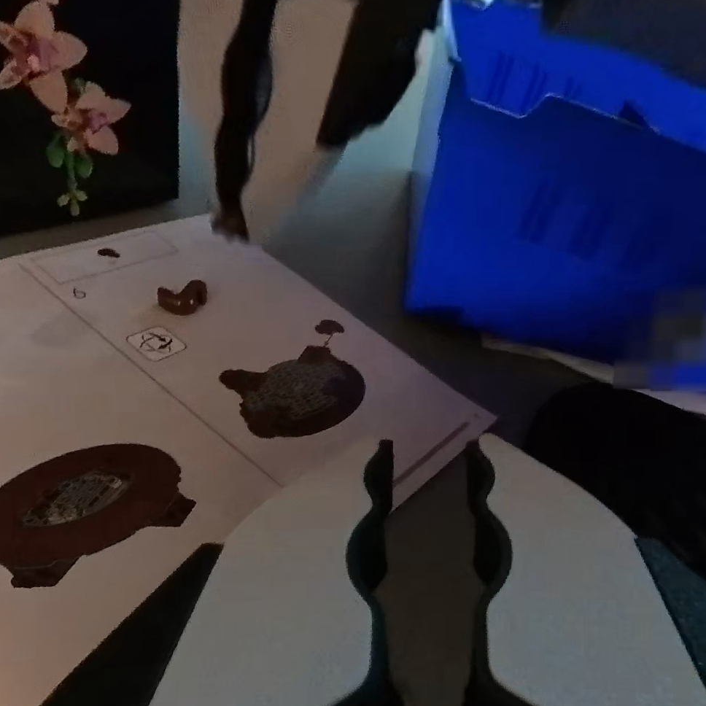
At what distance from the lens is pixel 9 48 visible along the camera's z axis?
23.9cm

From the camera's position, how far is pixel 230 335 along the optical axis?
0.831 ft

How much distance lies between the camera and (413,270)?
0.271 metres

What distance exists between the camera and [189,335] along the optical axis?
9.76 inches

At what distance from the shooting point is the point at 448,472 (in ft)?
0.716

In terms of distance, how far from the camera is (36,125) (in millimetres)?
257

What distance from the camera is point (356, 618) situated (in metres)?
0.075

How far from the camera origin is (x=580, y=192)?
0.767ft

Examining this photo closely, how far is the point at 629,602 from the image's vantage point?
0.072m
